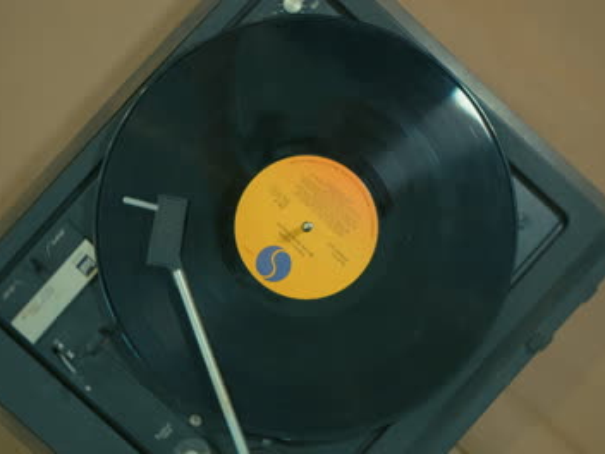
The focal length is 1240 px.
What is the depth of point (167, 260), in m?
0.850
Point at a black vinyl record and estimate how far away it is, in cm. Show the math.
Pixel: (403, 183)
Opposite edges: (262, 24), (358, 430)
Size in pixels = √((358 − 262)² + (430 − 24)²) = 417 px
Real size ≈ 29.4 cm
Distance from the camera = focal length × real size / size in pixels = 1240 × 29.4 / 417 = 87.4 cm
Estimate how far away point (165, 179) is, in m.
0.862
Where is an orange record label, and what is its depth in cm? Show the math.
Pixel: (306, 227)
Opposite edges: (289, 296), (323, 159)
Size in pixels = √((323 − 289)² + (296 − 159)²) = 141 px
Real size ≈ 10.3 cm
Distance from the camera = focal length × real size / size in pixels = 1240 × 10.3 / 141 = 90.6 cm
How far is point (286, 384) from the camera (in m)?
0.862
